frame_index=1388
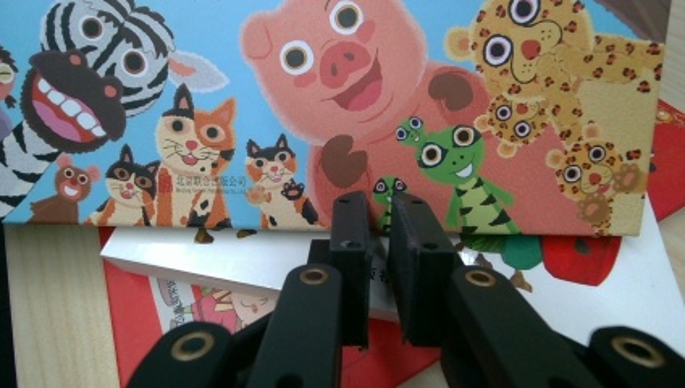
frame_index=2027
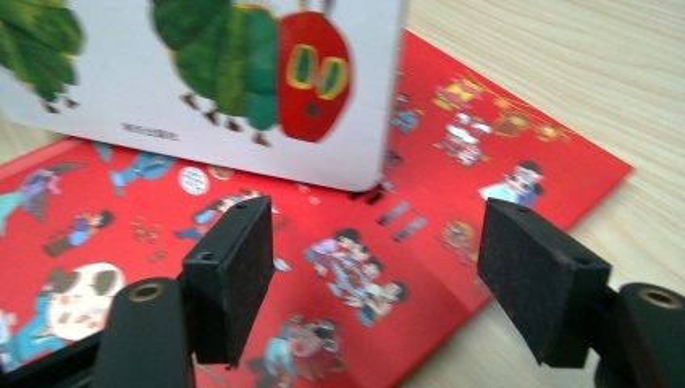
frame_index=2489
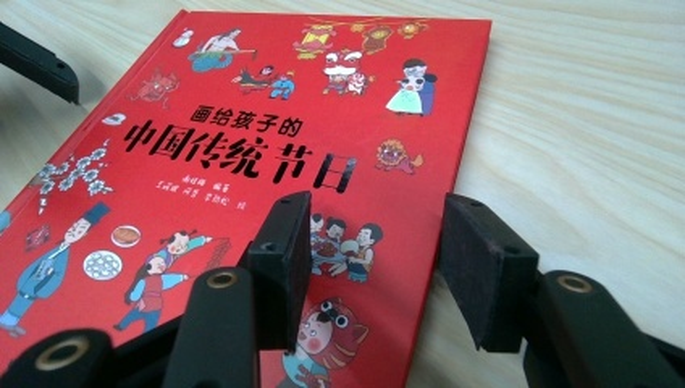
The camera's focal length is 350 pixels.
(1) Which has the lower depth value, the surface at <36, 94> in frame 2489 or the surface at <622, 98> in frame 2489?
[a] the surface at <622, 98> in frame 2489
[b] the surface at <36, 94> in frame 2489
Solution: [a] the surface at <622, 98> in frame 2489
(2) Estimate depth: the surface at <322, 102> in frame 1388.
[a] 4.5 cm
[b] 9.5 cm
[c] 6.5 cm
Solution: [b] 9.5 cm
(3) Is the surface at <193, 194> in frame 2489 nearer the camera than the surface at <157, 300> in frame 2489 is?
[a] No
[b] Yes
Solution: [a] No
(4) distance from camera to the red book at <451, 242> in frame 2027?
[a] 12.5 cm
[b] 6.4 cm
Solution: [a] 12.5 cm
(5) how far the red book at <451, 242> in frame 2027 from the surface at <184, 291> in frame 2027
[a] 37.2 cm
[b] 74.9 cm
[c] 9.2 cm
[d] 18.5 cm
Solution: [c] 9.2 cm
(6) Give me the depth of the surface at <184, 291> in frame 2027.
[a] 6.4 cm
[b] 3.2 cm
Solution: [a] 6.4 cm
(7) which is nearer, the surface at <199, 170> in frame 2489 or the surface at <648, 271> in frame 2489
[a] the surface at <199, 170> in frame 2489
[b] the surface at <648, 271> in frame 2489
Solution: [b] the surface at <648, 271> in frame 2489
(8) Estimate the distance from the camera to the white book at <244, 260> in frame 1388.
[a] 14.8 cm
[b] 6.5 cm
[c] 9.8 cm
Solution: [c] 9.8 cm
